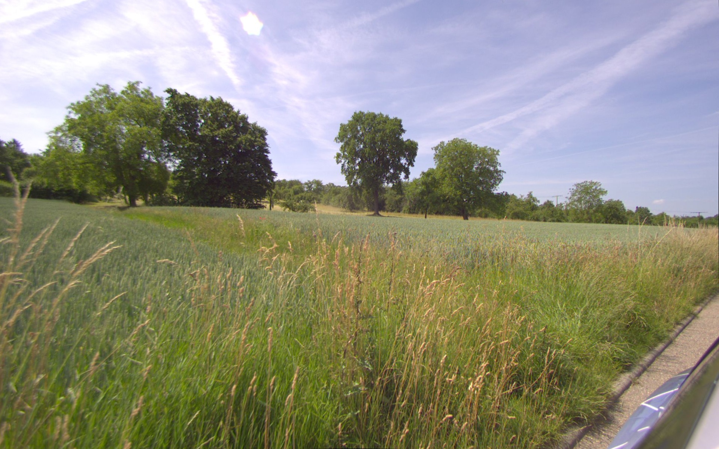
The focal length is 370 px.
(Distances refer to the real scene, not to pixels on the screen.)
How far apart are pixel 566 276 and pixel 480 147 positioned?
67102mm

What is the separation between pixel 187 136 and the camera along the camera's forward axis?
42.1 metres

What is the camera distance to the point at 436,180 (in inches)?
2808

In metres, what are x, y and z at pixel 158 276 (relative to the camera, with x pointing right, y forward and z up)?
(-1.94, 3.68, -0.54)

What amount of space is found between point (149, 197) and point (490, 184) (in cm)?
5494

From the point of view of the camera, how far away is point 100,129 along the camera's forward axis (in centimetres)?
3665

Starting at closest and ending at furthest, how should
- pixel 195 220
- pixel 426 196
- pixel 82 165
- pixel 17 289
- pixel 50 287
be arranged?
pixel 17 289
pixel 50 287
pixel 195 220
pixel 82 165
pixel 426 196

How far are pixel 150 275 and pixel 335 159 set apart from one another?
71.2m

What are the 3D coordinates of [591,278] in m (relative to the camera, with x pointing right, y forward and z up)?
(2.97, 4.67, -0.70)

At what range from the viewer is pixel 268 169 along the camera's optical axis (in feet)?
149

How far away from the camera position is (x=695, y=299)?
258 inches

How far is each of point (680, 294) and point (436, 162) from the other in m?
69.1

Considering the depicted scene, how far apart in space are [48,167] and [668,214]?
5063cm

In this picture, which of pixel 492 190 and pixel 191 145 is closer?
pixel 191 145

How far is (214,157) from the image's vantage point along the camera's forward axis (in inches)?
1556

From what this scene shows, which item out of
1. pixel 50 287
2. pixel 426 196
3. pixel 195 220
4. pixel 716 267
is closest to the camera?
pixel 50 287

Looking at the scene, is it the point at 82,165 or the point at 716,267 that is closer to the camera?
the point at 716,267

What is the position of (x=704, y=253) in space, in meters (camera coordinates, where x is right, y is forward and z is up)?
(8.61, 9.15, -0.80)

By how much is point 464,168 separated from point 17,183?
66791mm

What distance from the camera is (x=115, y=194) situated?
41.0m

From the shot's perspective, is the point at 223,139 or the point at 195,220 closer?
the point at 195,220

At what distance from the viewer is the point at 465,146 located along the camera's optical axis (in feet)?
213

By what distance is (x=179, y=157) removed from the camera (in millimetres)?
41158
